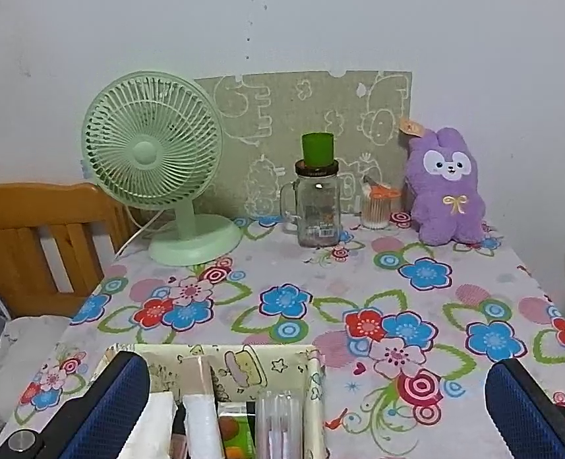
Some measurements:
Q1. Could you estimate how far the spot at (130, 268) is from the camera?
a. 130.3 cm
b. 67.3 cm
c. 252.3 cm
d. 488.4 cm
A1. b. 67.3 cm

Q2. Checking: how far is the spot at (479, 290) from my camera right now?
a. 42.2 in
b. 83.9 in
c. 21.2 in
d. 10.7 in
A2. c. 21.2 in

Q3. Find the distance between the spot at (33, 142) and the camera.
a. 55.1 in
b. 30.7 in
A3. b. 30.7 in

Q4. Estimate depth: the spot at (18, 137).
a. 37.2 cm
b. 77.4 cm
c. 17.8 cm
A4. b. 77.4 cm

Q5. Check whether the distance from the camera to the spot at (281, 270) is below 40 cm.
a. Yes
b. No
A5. b. No

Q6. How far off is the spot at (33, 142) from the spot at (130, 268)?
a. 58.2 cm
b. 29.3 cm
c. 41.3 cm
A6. c. 41.3 cm

